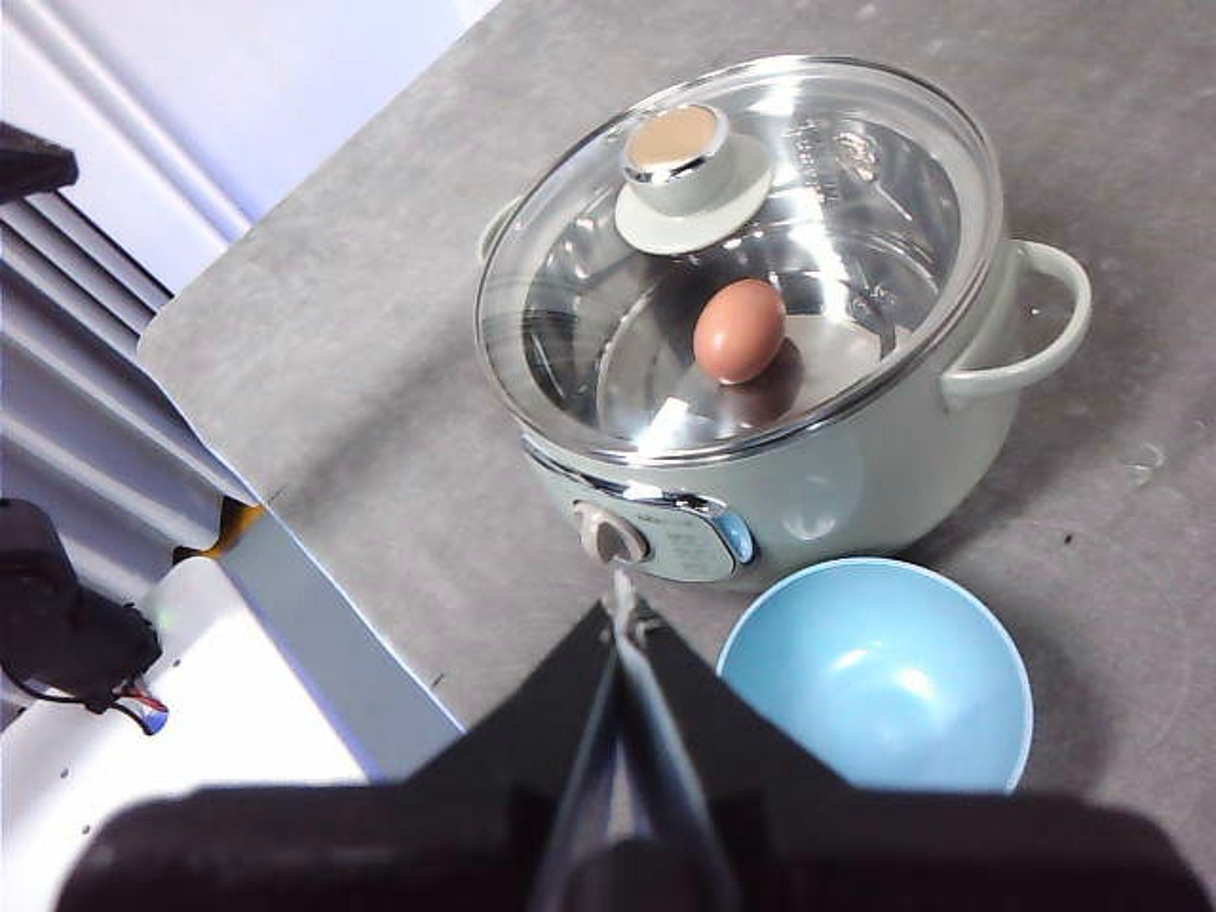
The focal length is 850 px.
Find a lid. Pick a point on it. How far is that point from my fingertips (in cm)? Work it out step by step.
Where the fingertips would meet: pixel (622, 618), depth ≈ 13.4 cm
Lid: pixel (833, 181), depth ≈ 43.6 cm
Ahead = object depth - fingertip depth = 43.6 - 13.4 = 30.2 cm
Right of the fingertips ≈ 10.7 cm
Down from the fingertips ≈ -16.4 cm
Total distance = √(ahead² + right² + down²) = √(30.2² + 10.7² + (-16.4)²) = 36.0 cm
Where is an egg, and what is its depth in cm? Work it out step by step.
Pixel: (741, 323)
Edges: (739, 282), (739, 382)
Size in pixels = 382 - 282 = 100 px
True size ≈ 5.1 cm
Distance = focal length × true size / size in pixels = 850 × 5.1 / 100 = 43.4 cm
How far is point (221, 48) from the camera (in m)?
1.303
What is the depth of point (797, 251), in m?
0.473
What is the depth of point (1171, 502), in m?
0.385
